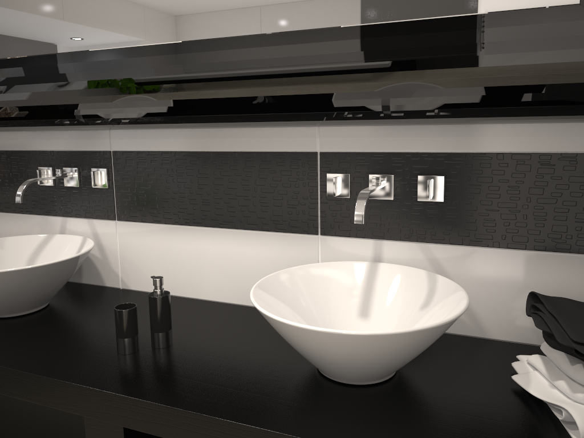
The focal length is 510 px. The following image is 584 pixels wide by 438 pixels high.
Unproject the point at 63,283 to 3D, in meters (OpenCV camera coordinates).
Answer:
(-0.82, 0.29, 1.82)

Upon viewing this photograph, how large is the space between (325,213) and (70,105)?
953 mm

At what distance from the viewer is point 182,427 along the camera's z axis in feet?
3.85

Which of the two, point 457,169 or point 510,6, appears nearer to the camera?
point 510,6

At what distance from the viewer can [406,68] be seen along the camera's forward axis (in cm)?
127

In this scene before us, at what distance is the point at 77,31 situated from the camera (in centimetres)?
162

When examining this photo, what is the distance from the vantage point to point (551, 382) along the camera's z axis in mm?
1179

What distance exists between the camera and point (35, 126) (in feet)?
6.40

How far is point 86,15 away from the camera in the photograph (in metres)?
1.60

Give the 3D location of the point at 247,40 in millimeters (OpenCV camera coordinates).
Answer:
(-123, -449, 1404)

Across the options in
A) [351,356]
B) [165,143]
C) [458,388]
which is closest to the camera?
[351,356]

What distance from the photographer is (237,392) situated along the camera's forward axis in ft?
4.06

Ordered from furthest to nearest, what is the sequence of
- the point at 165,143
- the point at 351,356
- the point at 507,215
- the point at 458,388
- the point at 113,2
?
the point at 165,143 → the point at 113,2 → the point at 507,215 → the point at 458,388 → the point at 351,356

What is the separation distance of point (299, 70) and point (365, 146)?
13.7 inches

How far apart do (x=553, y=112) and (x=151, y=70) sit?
3.71ft

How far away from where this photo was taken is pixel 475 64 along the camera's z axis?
3.95ft

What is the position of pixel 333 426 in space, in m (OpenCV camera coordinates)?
(0.09, 0.48, 1.09)

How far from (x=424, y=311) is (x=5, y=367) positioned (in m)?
1.16

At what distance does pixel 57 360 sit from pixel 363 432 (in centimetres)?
88

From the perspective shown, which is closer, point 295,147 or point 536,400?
point 536,400

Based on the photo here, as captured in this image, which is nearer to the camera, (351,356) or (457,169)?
(351,356)

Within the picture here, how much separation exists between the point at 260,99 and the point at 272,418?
2.80ft

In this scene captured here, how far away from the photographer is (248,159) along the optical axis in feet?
5.72
